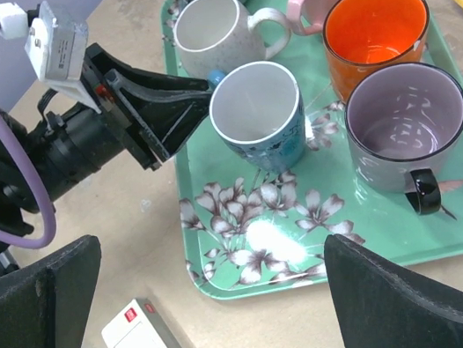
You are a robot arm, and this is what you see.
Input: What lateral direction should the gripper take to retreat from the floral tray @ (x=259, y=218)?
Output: left
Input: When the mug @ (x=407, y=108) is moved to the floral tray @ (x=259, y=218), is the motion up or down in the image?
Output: down
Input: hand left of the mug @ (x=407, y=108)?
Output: yes
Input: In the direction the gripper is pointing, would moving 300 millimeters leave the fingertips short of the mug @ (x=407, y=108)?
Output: no
